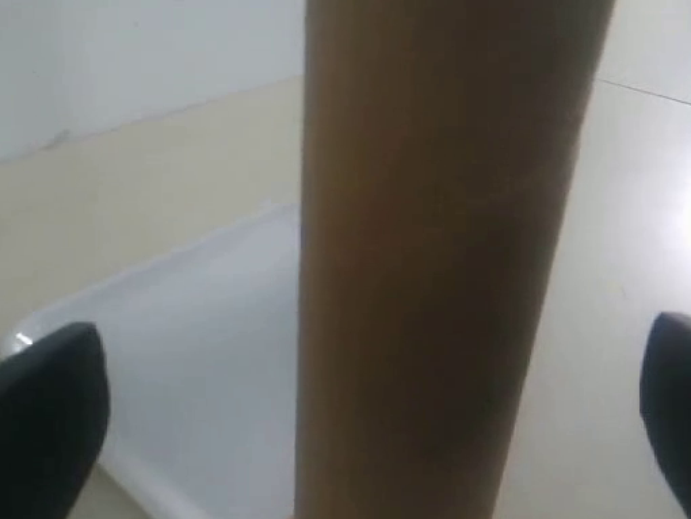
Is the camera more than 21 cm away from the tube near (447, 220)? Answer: no
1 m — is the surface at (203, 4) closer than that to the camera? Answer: yes
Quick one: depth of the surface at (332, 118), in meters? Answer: 0.108 m
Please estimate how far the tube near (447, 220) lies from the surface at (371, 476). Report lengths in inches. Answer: 2.5 in
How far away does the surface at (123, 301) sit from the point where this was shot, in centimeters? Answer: 40.9 cm
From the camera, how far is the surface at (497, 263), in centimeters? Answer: 11.6 cm
